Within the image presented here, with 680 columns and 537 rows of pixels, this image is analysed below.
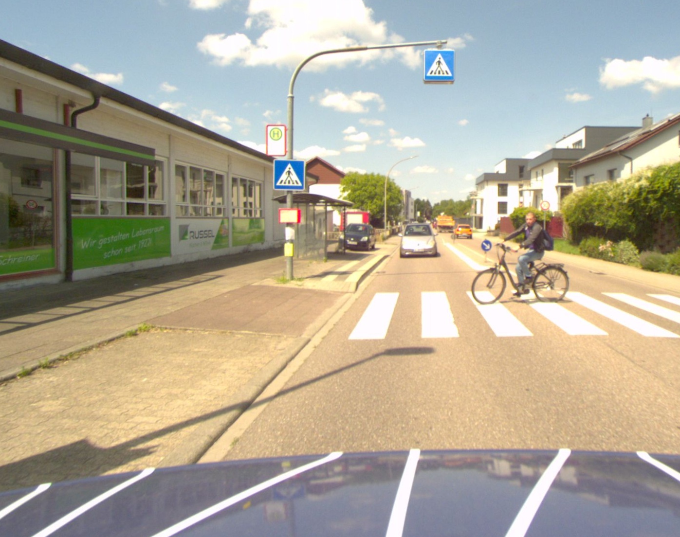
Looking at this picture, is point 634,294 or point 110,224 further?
point 110,224

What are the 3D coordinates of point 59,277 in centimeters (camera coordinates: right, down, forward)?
(-609, 12, 1125)

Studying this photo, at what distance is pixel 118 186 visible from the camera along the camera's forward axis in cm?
1330

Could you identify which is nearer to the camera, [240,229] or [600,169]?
[240,229]

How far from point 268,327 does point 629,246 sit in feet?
48.0

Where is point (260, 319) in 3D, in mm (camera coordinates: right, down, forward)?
(-1227, 811, 7831)

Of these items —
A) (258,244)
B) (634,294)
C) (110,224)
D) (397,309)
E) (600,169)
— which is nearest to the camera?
(397,309)

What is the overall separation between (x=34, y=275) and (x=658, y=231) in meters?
19.0

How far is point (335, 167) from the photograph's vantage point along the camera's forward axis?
5610cm

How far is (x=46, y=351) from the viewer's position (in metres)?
5.94

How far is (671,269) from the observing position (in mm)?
12152

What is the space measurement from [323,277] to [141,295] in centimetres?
447

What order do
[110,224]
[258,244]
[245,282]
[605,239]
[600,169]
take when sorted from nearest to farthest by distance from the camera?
[245,282]
[110,224]
[605,239]
[258,244]
[600,169]

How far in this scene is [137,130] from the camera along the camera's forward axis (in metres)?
13.6

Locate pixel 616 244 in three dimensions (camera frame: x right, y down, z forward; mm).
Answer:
(11753, -939, 17009)

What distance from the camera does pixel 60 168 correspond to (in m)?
11.0

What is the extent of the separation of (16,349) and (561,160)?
2285 inches

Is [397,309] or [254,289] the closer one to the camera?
[397,309]

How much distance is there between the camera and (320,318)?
8.17m

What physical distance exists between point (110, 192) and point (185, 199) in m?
3.50

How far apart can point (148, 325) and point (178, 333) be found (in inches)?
28.3

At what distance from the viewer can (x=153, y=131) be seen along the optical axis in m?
14.1

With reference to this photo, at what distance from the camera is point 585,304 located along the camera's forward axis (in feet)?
27.5
